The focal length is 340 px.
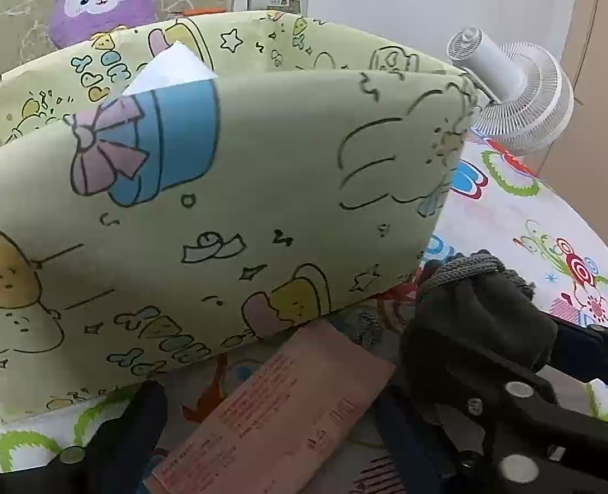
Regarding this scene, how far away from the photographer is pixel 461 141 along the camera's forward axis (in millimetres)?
97

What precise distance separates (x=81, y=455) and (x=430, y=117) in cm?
12.3

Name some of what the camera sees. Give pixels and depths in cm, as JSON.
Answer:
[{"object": "pale green fabric storage box", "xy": [166, 221], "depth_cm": 6.5}, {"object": "pink flat packet", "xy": [266, 438], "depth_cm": 9.5}]

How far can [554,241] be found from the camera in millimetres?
201

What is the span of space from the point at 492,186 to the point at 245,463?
0.818 ft

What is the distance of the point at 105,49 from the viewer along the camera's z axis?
14.0 cm

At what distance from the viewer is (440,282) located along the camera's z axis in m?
0.119

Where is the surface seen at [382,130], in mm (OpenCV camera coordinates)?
(19, -28, 78)

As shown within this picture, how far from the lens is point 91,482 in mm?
52

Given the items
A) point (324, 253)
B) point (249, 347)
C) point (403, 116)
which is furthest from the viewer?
point (249, 347)

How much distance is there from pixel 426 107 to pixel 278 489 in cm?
11.8

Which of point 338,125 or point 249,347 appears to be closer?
point 338,125

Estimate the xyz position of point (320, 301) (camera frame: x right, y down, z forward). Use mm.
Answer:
(6, 19, 120)

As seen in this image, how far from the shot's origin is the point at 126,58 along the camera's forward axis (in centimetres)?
14.9

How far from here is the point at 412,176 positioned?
0.096 metres

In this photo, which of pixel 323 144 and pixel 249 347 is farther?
pixel 249 347

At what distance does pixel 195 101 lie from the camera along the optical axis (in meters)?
0.053

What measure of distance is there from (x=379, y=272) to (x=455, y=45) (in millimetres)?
653
